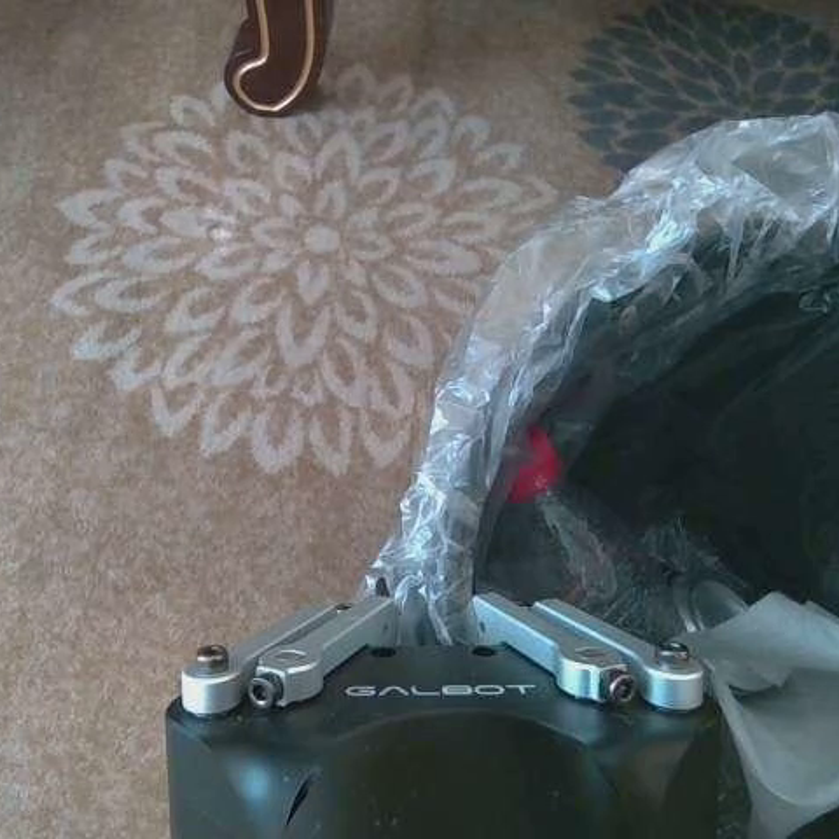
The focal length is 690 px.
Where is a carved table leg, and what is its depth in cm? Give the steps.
Position in the image: (278, 53)
Edge pixels: (232, 46), (322, 63)
Apparent span = sqrt((322 - 232)**2 + (63 - 46)**2) = 92 px
Real span ~ 8.7 cm
Distance from the camera = focal length * real span / apparent span = 690 * 8.7 / 92 = 65.2 cm
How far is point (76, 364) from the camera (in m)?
0.55
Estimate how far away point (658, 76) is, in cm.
74.3
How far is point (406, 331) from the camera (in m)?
0.59
